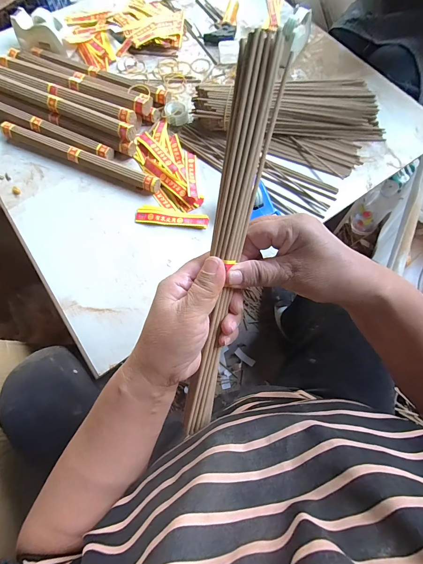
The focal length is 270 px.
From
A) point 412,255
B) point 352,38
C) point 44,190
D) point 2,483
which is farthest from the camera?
point 412,255

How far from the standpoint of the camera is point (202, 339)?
8.33 inches

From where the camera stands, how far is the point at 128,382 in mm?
213

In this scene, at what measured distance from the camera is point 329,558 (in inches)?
5.06

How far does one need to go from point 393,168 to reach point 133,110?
49.3 centimetres

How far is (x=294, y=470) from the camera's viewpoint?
0.188 metres

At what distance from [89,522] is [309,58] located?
85.6 cm

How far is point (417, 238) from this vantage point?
0.922 m

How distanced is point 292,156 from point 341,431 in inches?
18.86

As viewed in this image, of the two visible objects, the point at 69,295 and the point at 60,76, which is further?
the point at 60,76

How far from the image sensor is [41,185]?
1.608 feet

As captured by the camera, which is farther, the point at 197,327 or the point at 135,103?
the point at 135,103

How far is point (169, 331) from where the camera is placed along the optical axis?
20.1 cm

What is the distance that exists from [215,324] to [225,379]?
1.992 feet

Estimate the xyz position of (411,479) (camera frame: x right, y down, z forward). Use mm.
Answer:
(116, 115, 160)

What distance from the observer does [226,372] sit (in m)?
0.792

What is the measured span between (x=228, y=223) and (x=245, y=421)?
0.160 m

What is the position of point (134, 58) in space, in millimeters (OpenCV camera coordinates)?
(-166, -483, 594)

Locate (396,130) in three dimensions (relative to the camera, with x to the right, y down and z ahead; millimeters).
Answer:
(377, -307, 558)

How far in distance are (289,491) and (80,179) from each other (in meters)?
0.533

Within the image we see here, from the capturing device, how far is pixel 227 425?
22.4cm

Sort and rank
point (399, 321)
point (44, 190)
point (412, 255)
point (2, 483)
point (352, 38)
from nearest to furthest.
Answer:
1. point (399, 321)
2. point (2, 483)
3. point (44, 190)
4. point (352, 38)
5. point (412, 255)
